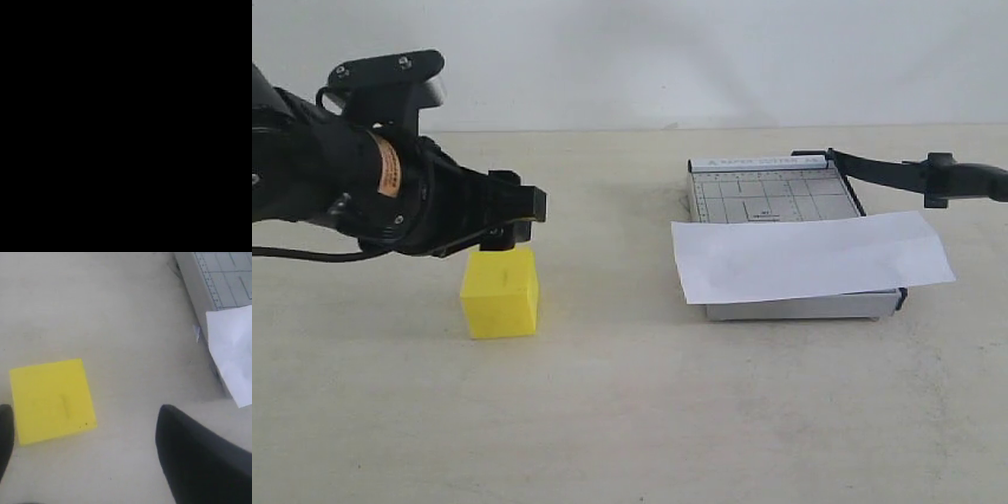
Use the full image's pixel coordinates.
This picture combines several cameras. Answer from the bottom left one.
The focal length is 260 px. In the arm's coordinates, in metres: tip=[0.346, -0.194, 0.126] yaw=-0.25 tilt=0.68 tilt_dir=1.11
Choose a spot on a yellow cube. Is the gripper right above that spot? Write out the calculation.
Yellow cube: at (53, 399)
Spot straight below the gripper: (69, 441)
Error right in the image ≈ -0.019 m
Error up in the image ≈ 0.030 m
Image right, in the arm's axes = (cos(yaw), sin(yaw)) = (cos(-0.25), sin(-0.25)) = (0.969, -0.247)
Image up, in the arm's axes = (-sin(yaw), cos(yaw)) = (0.247, 0.969)
Move = error right · image right + error up · image up = -0.019 · (0.969, -0.247) + 0.030 · (0.247, 0.969) = (-0.011, 0.034) m
Goal = tip + move = (0.346, -0.194) + (-0.011, 0.034) = (0.335, -0.160) m
Length of the move = √((-0.011)² + 0.034²) = 0.036 m
Lined up (within 0.02 m)? 0.036 ≥ 0.02, so no
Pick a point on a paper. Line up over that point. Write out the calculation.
Paper: at (236, 352)
Spot straight below the gripper: (69, 441)
Error right in the image ≈ 0.172 m
Error up in the image ≈ 0.091 m
Image right, in the arm's axes = (cos(yaw), sin(yaw)) = (cos(-0.25), sin(-0.25)) = (0.969, -0.247)
Image up, in the arm's axes = (-sin(yaw), cos(yaw)) = (0.247, 0.969)
Move = error right · image right + error up · image up = 0.172 · (0.969, -0.247) + 0.091 · (0.247, 0.969) = (0.189, 0.046) m
Goal = tip + move = (0.346, -0.194) + (0.189, 0.046) = (0.535, -0.148) m
Length of the move = √(0.189² + 0.046²) = 0.195 m
Lined up before the move (within 0.02 m)? 0.195 ≥ 0.02, so no
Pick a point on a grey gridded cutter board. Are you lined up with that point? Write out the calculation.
Grey gridded cutter board: at (234, 279)
Spot straight below the gripper: (69, 441)
Error right in the image ≈ 0.195 m
Error up in the image ≈ 0.192 m
Image right, in the arm's axes = (cos(yaw), sin(yaw)) = (cos(-0.25), sin(-0.25)) = (0.969, -0.247)
Image up, in the arm's axes = (-sin(yaw), cos(yaw)) = (0.247, 0.969)
Move = error right · image right + error up · image up = 0.195 · (0.969, -0.247) + 0.192 · (0.247, 0.969) = (0.236, 0.138) m
Goal = tip + move = (0.346, -0.194) + (0.236, 0.138) = (0.582, -0.056) m
Length of the move = √(0.236² + 0.138²) = 0.273 m
Lined up (within 0.02 m)? 0.273 ≥ 0.02, so no
